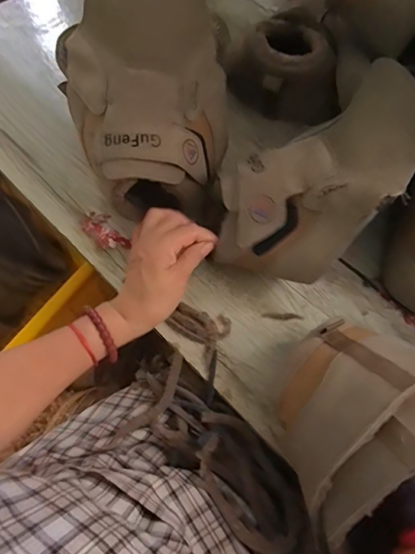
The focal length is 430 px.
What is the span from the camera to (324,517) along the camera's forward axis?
325 mm

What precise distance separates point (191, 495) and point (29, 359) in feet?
0.624

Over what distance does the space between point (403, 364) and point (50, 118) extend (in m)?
0.554

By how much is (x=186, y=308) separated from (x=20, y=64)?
44.0 cm

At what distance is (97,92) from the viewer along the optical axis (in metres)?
0.460

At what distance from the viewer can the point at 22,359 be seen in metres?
0.376

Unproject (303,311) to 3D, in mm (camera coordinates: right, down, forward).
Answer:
(111, 40, 490)

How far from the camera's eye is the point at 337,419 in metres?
0.338

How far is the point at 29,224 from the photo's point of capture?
895 mm

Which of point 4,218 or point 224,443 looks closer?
point 224,443

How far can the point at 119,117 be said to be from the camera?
0.459 meters

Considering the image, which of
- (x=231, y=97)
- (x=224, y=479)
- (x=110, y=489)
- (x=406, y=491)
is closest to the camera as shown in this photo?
(x=406, y=491)

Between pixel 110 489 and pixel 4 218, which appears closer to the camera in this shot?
pixel 110 489

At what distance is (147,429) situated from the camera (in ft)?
1.447

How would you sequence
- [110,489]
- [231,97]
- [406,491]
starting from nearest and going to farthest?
[406,491], [110,489], [231,97]

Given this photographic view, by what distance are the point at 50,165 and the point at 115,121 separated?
0.499 ft

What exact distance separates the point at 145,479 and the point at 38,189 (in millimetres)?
358

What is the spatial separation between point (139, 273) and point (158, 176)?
0.116 metres

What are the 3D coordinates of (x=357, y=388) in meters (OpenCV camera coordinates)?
(0.122, 0.090, 0.342)

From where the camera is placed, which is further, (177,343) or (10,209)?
(10,209)

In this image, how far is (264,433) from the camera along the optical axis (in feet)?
1.425

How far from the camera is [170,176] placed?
1.515 ft

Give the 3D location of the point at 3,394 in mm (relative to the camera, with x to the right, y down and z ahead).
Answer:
(-170, 99, 360)
